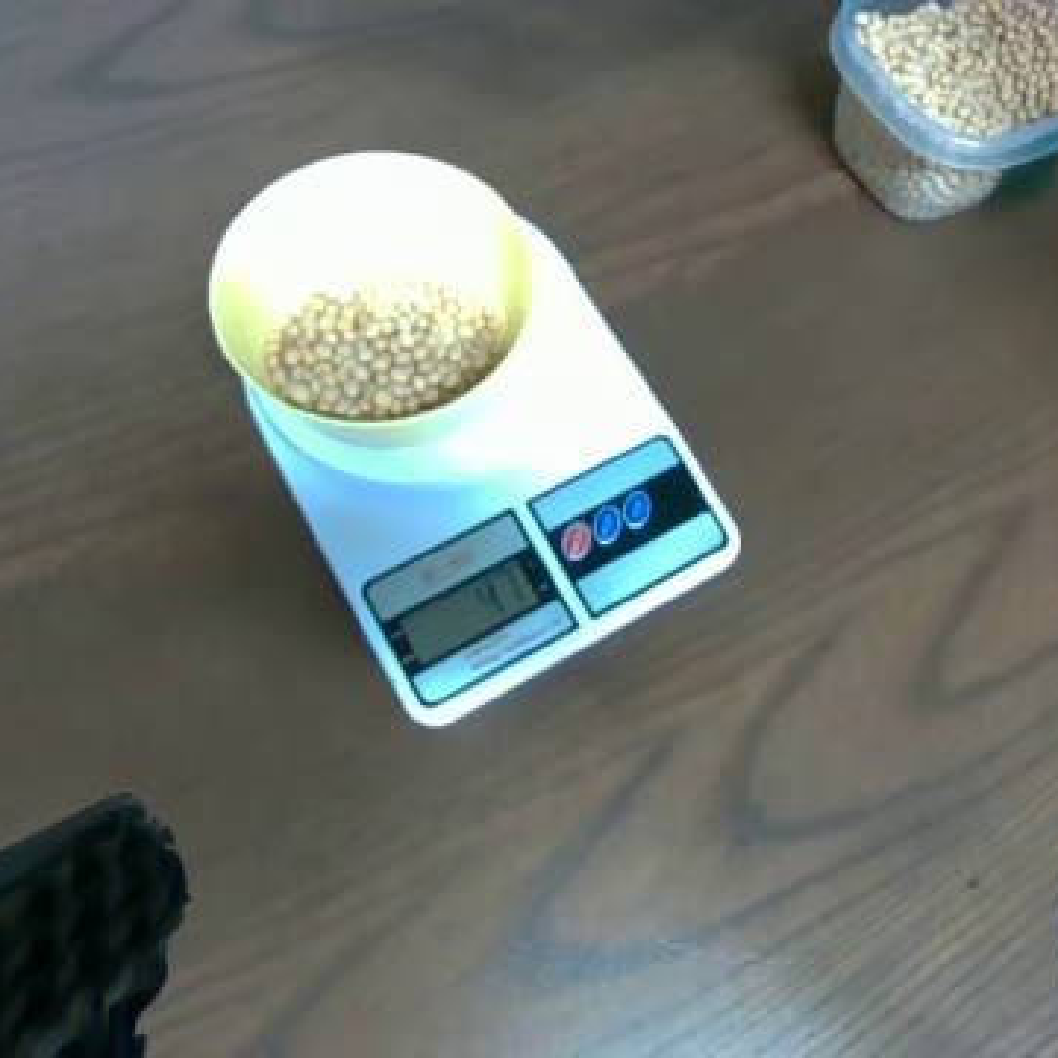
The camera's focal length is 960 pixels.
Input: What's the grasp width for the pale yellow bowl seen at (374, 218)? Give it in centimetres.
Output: Looks like 12 centimetres.
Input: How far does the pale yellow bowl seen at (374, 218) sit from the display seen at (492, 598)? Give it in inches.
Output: About 6 inches.
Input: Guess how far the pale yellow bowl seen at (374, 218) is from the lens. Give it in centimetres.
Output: The camera is 38 centimetres from the pale yellow bowl seen at (374, 218).
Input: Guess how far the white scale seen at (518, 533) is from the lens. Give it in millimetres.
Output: Roughly 381 millimetres from the viewpoint.
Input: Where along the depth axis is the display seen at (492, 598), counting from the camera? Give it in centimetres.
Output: Around 37 centimetres.
